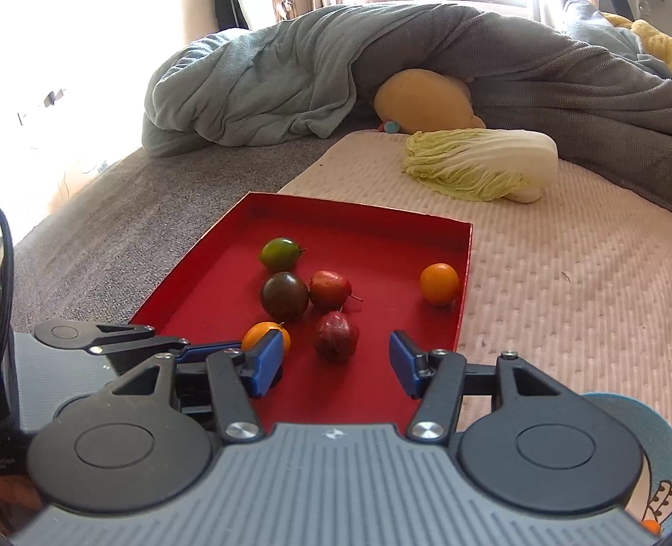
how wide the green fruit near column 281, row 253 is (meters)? 0.032 m
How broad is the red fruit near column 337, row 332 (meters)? 0.028 m
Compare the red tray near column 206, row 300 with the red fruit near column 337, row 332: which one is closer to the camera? the red fruit
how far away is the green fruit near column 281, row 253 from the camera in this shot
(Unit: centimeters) 27.6 cm
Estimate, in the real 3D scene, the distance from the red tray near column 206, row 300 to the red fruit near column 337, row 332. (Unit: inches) 5.5 in
